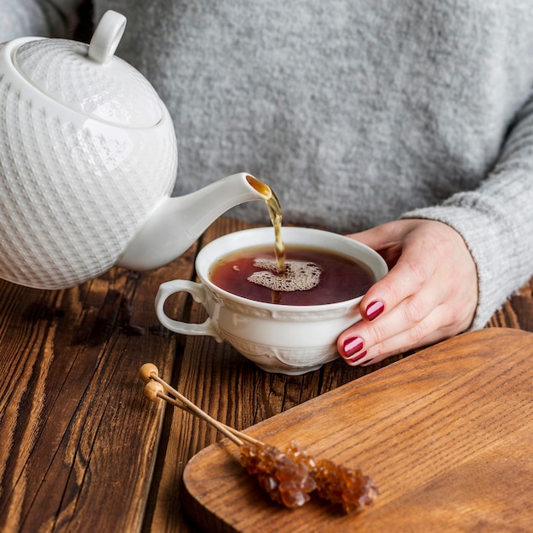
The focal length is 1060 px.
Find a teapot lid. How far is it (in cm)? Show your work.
Pixel: (91, 77)
Edge pixels: (21, 44), (161, 109)
Size in the image = √((161 - 21)² + (109 - 44)²) = 154 px
Real size ≈ 8.2 cm
Depth = focal length · real size / size in the image = 1060 · 8.2 / 154 = 56.4 cm
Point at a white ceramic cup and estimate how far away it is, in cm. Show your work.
Pixel: (271, 321)
Edge pixels: (155, 307), (358, 304)
Size in the image = √((358 - 155)² + (307 - 304)²) = 203 px
Real size ≈ 10.7 cm
Depth = focal length · real size / size in the image = 1060 · 10.7 / 203 = 55.9 cm
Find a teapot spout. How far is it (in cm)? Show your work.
Pixel: (187, 220)
Edge pixels: (116, 264), (257, 179)
Size in the image = √((257 - 116)² + (264 - 179)²) = 165 px
Real size ≈ 9.2 cm
Depth = focal length · real size / size in the image = 1060 · 9.2 / 165 = 59.1 cm
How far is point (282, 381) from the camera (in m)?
0.585
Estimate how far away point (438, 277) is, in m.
0.616
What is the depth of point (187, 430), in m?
0.539
